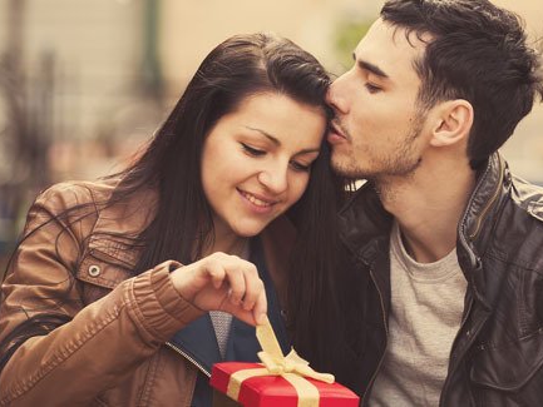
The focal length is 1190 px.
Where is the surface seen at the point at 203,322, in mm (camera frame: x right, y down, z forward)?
(-143, 251, 2524)

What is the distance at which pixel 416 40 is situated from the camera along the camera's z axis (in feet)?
9.27

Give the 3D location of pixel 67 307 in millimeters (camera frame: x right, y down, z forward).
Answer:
(-418, 213, 2461)

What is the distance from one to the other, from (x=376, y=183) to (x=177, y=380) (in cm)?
73

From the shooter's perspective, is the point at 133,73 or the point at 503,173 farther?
the point at 133,73

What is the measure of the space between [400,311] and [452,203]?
29cm

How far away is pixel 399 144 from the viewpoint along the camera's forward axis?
9.33 ft

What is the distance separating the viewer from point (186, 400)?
2496mm

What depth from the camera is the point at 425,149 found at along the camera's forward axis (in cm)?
286

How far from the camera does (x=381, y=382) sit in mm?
2806

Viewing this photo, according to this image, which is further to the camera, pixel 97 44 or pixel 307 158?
pixel 97 44

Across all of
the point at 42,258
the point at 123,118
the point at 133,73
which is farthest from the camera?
the point at 133,73

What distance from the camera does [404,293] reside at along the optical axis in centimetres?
283

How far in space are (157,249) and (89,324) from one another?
405 millimetres

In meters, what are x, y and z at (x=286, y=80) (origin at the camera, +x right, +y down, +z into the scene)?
(0.03, -0.27, 2.64)

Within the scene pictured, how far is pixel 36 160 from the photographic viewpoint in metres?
8.89

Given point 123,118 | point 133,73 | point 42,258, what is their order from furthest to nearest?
point 133,73, point 123,118, point 42,258

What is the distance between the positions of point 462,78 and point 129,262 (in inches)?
35.8

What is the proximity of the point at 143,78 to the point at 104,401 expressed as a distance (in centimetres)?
1636

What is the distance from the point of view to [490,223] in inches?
104

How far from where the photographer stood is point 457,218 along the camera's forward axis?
9.32 feet

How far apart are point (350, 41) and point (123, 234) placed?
1123 cm

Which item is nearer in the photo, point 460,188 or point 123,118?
point 460,188
